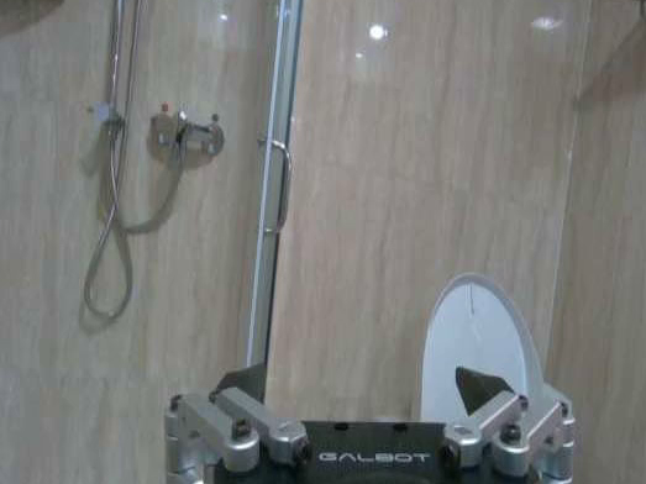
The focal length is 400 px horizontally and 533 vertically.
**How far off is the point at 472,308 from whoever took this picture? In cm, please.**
121.7

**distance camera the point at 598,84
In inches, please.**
56.6

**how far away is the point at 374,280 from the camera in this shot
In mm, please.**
1400

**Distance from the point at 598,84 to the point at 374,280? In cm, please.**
99.7

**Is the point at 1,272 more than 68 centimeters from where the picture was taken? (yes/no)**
Yes

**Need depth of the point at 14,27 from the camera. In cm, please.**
116.7

